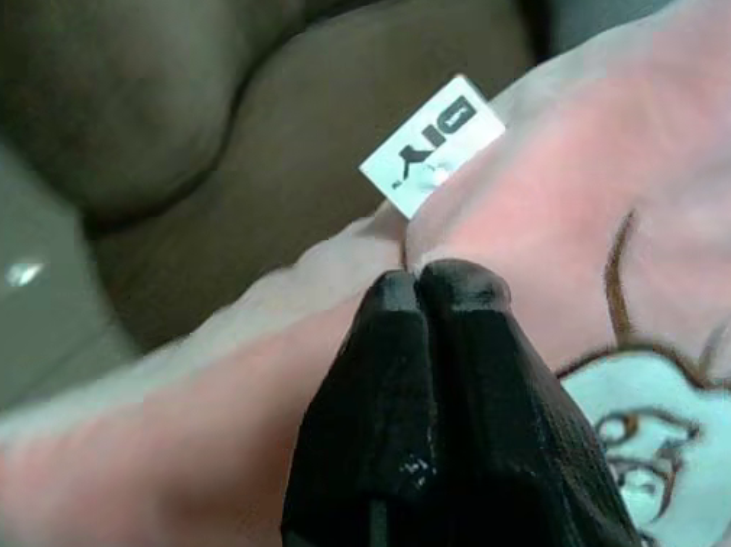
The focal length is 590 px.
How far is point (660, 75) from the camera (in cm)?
13.5
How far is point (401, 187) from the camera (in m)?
0.15
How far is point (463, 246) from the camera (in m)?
0.13
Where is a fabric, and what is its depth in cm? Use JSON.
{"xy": [650, 207], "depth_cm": 13.2}
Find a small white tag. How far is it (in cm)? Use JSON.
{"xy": [456, 123], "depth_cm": 15.0}
